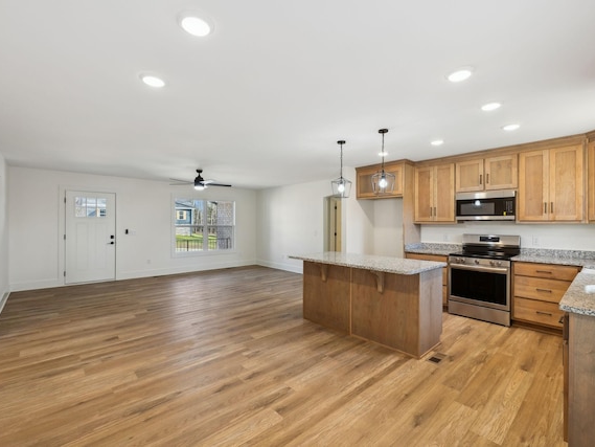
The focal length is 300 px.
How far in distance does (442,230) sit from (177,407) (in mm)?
4589

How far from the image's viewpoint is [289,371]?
2.74m

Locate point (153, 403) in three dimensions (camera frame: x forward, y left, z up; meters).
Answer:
(2.28, 1.08, -1.35)

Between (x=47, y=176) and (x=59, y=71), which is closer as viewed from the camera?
(x=59, y=71)

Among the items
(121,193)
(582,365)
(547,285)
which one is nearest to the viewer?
(582,365)

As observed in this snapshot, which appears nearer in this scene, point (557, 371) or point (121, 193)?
point (557, 371)

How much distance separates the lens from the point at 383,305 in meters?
3.28

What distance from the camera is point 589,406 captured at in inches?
57.9

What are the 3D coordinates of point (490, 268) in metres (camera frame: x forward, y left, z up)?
(3.93, -2.57, -0.60)

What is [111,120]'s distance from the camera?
125 inches

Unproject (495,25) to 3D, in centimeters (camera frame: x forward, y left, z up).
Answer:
(158, -106, 106)

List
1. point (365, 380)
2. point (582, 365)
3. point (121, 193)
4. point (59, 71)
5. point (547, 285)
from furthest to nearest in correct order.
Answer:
point (121, 193)
point (547, 285)
point (365, 380)
point (59, 71)
point (582, 365)

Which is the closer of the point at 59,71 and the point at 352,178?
the point at 59,71

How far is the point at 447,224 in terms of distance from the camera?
494cm

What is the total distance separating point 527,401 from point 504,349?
1032 millimetres

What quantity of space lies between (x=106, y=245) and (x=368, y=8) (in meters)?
7.23

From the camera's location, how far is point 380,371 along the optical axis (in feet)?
8.97

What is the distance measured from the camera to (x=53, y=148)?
14.1 ft

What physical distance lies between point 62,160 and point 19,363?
11.6ft

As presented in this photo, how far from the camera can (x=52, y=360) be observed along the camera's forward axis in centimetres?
299

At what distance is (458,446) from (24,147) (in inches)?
232

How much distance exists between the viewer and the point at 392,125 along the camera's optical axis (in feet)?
10.5

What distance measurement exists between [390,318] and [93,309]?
175 inches
